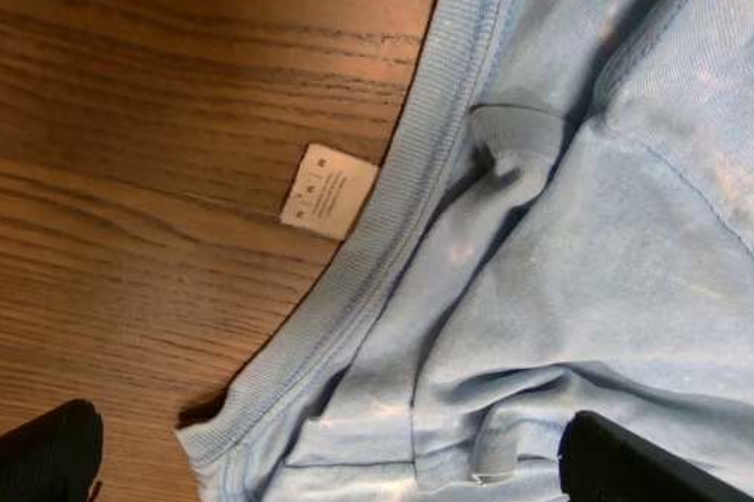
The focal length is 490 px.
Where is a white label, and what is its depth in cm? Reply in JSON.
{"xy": [335, 182], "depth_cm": 14.9}
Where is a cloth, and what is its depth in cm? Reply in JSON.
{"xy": [567, 276], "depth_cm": 16.6}
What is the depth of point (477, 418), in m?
0.20
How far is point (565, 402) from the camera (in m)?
0.19
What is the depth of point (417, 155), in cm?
14.6
